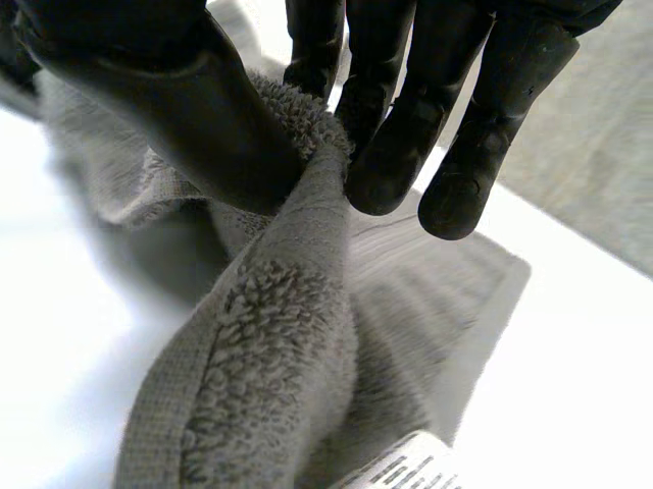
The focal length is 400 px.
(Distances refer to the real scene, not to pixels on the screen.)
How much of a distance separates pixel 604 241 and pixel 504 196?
16.3 cm

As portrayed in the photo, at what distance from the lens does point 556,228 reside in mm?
627

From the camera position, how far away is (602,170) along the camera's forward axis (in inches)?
24.24

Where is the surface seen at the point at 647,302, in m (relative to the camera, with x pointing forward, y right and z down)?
(0.516, 0.421, 0.079)

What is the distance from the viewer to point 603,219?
2.033 ft

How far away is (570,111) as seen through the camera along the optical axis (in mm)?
638

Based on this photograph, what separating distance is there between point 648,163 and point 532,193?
0.526ft

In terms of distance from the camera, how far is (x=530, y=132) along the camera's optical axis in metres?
0.681

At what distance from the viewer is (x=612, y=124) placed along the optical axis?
60.2 centimetres

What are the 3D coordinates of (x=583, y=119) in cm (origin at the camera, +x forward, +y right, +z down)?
(62.7, 41.0, -19.2)

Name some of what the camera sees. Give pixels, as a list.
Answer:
- white label [403, 468]

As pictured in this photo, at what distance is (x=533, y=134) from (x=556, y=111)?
0.048 metres

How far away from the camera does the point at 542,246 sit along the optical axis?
0.554 meters

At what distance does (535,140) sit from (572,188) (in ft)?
0.338

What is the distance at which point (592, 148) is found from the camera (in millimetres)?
623
